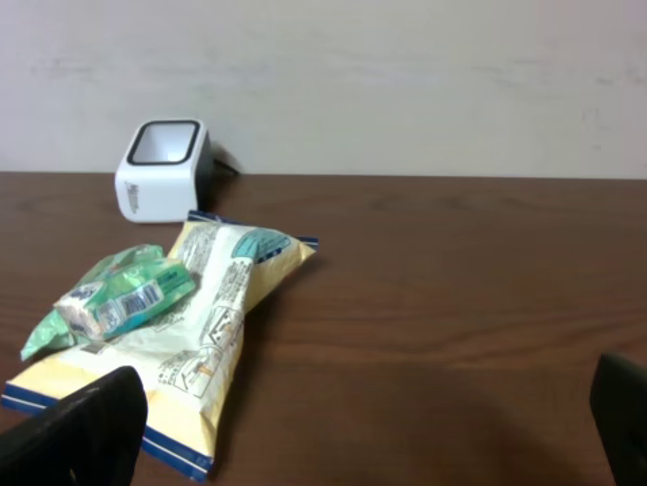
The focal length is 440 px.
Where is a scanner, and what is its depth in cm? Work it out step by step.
Pixel: (161, 165)
Edge pixels: (117, 171), (210, 171)
Size in pixels = 210 − 117 = 93 px
Physical size ≈ 9.8 cm
Distance from the camera = focal length × physical size ÷ size in pixels = 440 × 9.8 ÷ 93 = 46.4 cm
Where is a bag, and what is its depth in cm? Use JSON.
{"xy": [201, 337], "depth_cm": 27.5}
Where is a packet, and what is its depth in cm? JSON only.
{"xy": [119, 301], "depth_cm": 28.7}
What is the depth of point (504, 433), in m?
0.266
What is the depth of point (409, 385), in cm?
29.9
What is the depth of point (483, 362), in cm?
31.5
